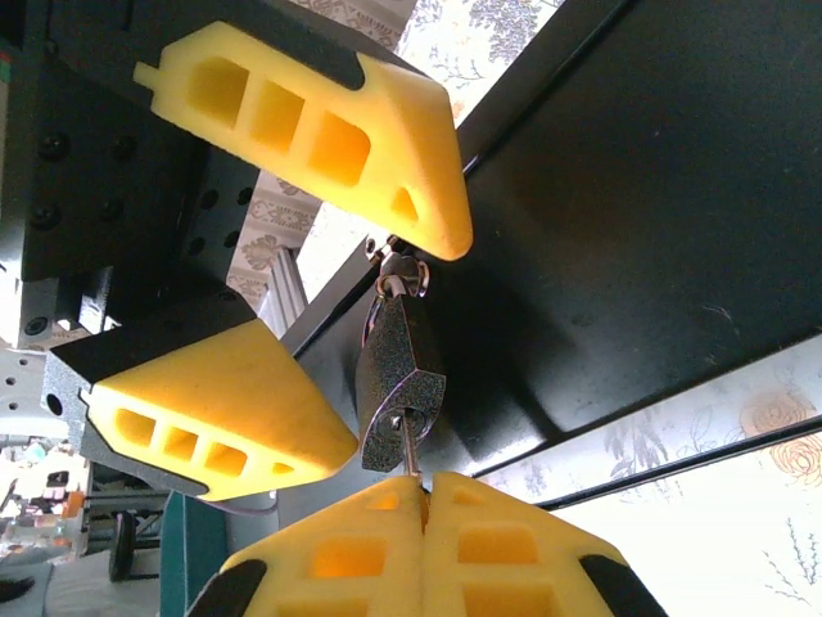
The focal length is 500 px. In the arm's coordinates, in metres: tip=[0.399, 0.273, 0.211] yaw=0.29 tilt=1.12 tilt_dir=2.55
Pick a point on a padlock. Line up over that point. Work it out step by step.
Padlock: pixel (401, 375)
Where the gripper would land: (798, 482)
Offset right in the image ≈ -0.004 m
Offset up in the image ≈ 0.023 m
Image right, in the arm's axes = (cos(yaw), sin(yaw)) = (cos(0.29), sin(0.29)) = (0.958, 0.286)
Image up, in the arm's axes = (-sin(yaw), cos(yaw)) = (-0.286, 0.958)
Move = offset right × image right + offset up × image up = -0.004 × (0.958, 0.286) + 0.023 × (-0.286, 0.958) = (-0.010, 0.021) m
New position = tip + move = (0.399, 0.273) + (-0.010, 0.021) = (0.389, 0.294) m
Distance to move = √((-0.010)² + 0.021²) = 0.023 m
Already lined up (within 0.02 m)? 0.023 ≥ 0.02, so no
